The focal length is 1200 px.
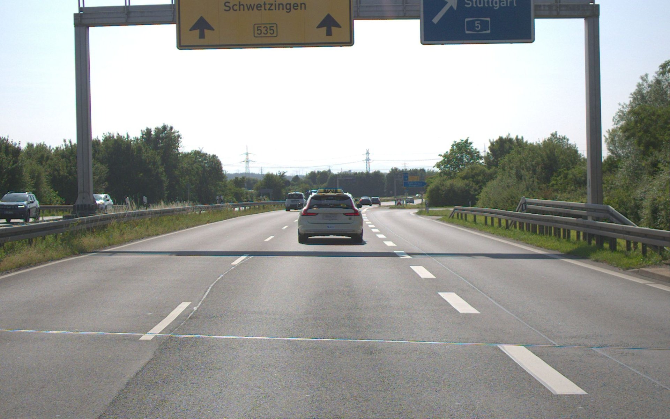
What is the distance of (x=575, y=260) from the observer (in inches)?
1039

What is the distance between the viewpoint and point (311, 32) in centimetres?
3527

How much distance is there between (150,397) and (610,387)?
3533 mm

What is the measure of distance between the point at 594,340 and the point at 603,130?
946 inches

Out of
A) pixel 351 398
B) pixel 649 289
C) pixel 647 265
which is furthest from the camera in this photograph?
pixel 647 265

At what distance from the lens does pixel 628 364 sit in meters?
10.7

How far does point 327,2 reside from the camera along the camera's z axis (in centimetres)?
3523

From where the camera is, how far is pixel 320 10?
3522 cm

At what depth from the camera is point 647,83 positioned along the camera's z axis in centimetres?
7449

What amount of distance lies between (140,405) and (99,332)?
14.3ft

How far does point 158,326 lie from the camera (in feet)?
43.9

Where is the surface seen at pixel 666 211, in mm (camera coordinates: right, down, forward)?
(13409, 249, 48029)

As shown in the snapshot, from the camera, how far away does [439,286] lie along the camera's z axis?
19017 millimetres

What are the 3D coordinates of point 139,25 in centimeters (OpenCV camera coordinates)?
(-576, -531, 3560)

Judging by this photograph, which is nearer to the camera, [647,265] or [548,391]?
[548,391]

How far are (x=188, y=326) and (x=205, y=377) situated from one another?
3780 mm

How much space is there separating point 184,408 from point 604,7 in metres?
29.5

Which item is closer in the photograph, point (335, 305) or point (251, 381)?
point (251, 381)

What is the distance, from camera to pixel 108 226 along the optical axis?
34873 mm

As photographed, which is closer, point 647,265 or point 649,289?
point 649,289

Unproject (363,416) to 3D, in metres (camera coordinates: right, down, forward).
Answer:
(0.21, 1.41, 8.06)

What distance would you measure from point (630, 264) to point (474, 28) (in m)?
13.0

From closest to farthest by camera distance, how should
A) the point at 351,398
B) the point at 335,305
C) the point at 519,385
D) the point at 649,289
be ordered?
the point at 351,398 → the point at 519,385 → the point at 335,305 → the point at 649,289
